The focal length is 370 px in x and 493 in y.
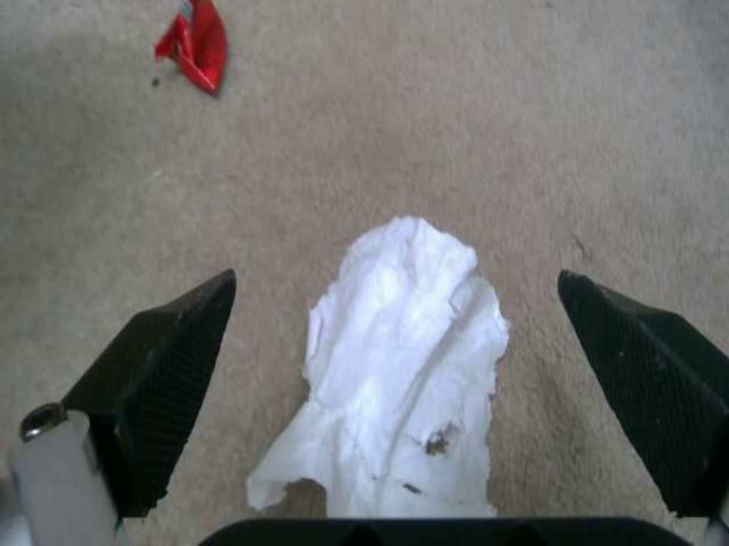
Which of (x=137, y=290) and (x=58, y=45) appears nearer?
(x=137, y=290)

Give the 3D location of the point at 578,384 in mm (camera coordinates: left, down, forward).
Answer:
(-87, 35, 149)

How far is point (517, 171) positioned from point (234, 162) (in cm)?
15.5

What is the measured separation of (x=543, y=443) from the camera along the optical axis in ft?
0.455

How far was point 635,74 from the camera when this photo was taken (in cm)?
26.5

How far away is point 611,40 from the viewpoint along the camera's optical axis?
28.8 centimetres

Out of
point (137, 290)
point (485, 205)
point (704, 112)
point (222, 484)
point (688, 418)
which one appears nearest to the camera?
point (688, 418)

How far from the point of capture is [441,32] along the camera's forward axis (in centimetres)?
27.5

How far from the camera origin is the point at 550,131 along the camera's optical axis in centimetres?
22.6

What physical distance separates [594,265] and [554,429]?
72 mm

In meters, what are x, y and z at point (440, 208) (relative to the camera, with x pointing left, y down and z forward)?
(-0.038, -0.024, 0.189)

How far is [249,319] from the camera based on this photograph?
0.502 ft

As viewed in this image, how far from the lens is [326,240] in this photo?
0.574 feet

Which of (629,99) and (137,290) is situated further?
(629,99)

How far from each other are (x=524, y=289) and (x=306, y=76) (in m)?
0.164

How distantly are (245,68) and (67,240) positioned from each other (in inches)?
4.97

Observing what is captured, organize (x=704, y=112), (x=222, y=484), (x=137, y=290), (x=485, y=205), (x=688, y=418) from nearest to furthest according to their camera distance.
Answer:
(x=688, y=418) < (x=222, y=484) < (x=137, y=290) < (x=485, y=205) < (x=704, y=112)

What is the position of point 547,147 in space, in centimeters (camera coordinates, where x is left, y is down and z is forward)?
(-10.9, -5.5, 21.9)

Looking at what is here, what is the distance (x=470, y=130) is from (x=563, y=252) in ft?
0.256

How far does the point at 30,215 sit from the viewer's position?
170 millimetres

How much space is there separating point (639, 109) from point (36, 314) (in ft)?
1.127

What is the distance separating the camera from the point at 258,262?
0.167 metres

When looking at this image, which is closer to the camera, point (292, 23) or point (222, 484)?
point (222, 484)
